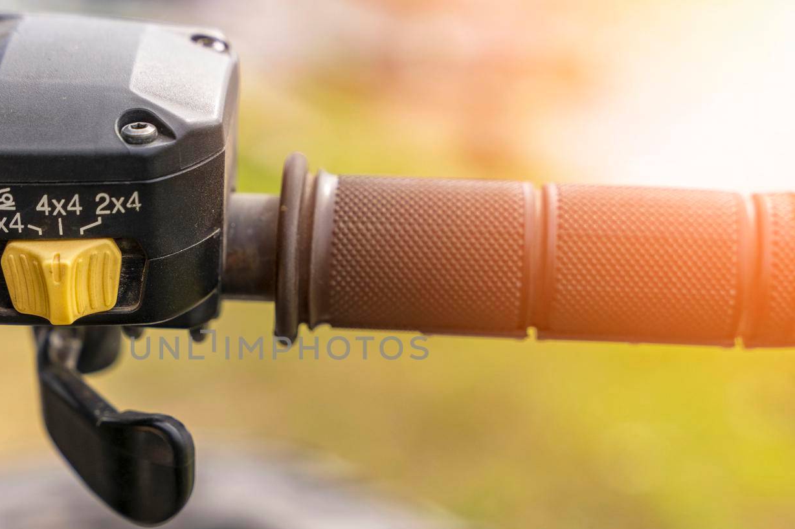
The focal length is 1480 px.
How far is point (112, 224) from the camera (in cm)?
30.1
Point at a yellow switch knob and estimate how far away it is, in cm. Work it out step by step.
Pixel: (62, 277)
Edges: (4, 276), (118, 277)
Size in the image = sqrt((118 - 4)**2 + (277 - 276)**2) = 114 px
Physical size ~ 2.3 cm
Depth = focal length * physical size / size in the image = 1480 * 2.3 / 114 = 29.9 cm
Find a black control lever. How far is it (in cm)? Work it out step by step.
Pixel: (111, 434)
Edges: (38, 328), (173, 514)
Size in the image = sqrt((173 - 38)**2 + (514 - 328)**2) = 230 px
Physical size ~ 5.2 cm
Depth = focal length * physical size / size in the image = 1480 * 5.2 / 230 = 33.5 cm
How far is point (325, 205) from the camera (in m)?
0.33
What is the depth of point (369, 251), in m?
0.33
